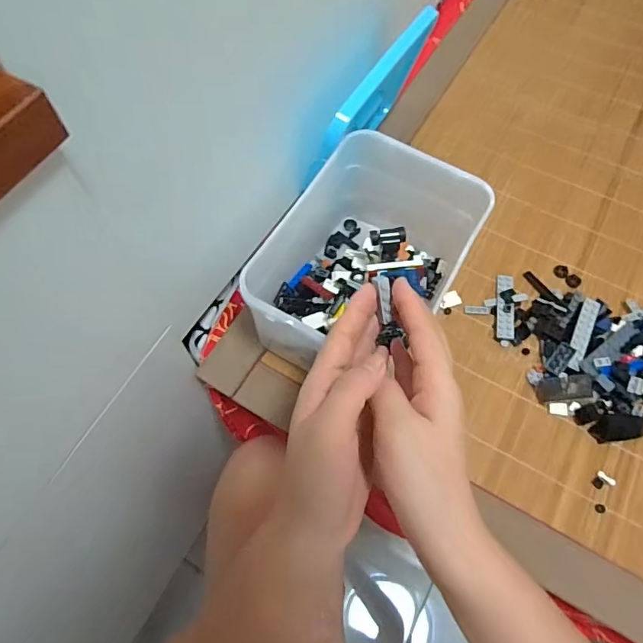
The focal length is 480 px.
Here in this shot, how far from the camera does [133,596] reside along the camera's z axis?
0.54 metres

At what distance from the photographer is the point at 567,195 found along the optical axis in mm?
581

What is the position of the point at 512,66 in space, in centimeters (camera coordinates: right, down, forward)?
(26.4, -35.4, 67.7)

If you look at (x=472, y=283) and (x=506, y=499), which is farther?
(x=472, y=283)

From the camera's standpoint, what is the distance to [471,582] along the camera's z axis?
0.25m

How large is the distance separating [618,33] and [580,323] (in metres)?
0.52

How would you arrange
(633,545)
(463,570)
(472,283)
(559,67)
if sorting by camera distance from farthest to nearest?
(559,67) > (472,283) > (633,545) > (463,570)

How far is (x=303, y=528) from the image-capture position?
0.27m

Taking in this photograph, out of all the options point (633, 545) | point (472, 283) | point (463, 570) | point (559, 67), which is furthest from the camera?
point (559, 67)

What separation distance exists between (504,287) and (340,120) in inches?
9.64

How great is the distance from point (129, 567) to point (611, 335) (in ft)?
1.83

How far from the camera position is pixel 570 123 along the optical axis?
63.1 cm

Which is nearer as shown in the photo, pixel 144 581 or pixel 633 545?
pixel 633 545

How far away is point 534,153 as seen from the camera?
60.9 centimetres

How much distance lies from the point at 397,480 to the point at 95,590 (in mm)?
396

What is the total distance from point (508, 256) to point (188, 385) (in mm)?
374

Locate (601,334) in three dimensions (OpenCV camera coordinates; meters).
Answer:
(0.280, 0.014, 0.487)

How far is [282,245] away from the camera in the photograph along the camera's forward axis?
43.5 centimetres

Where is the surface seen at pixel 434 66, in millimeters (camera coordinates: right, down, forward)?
(156, -354, 675)

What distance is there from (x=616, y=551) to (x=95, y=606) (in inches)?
19.55

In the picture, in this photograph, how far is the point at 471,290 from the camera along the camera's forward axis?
1.695 feet

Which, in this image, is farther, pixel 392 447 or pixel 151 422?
pixel 151 422

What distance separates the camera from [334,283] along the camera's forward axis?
467 mm
